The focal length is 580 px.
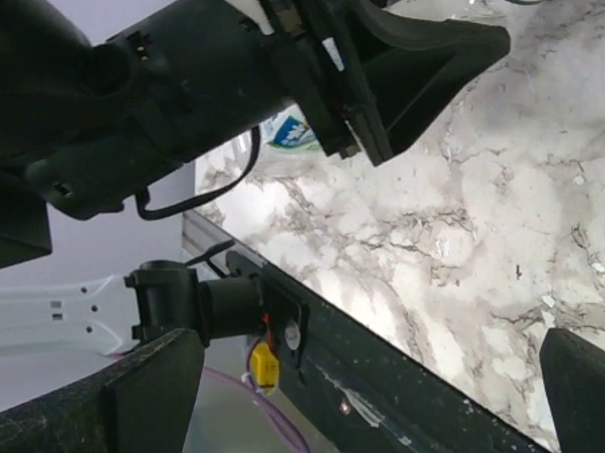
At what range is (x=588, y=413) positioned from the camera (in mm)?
106

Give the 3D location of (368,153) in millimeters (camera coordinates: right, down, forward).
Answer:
(30, -32, 259)

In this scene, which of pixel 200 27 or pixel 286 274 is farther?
pixel 286 274

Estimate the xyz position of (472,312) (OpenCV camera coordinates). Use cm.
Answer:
(10.8, 5.5, 35.6)

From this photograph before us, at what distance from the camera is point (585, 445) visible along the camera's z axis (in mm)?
107

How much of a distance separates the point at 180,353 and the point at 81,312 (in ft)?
1.36

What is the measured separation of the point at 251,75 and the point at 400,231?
0.22 m

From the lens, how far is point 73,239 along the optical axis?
833 mm

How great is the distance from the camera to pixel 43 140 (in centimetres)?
20.9

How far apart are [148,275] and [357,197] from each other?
0.733 feet

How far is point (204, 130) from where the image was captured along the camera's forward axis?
0.24 m

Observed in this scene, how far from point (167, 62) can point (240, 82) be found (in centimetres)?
2.7

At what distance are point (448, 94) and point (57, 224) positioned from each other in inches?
26.50

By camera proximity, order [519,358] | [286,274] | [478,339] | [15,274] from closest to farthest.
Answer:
[519,358] < [478,339] < [286,274] < [15,274]

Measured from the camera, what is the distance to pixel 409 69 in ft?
0.80

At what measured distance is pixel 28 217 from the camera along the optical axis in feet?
0.85

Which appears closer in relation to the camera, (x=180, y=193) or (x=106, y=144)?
(x=106, y=144)

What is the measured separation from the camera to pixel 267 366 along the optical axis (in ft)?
2.05

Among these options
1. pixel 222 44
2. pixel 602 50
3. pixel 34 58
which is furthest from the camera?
pixel 602 50

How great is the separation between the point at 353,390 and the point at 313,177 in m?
0.19

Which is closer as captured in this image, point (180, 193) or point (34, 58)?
point (34, 58)

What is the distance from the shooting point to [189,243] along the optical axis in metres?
0.88

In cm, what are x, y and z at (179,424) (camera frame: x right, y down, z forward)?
(-2.8, 4.6, 13.6)
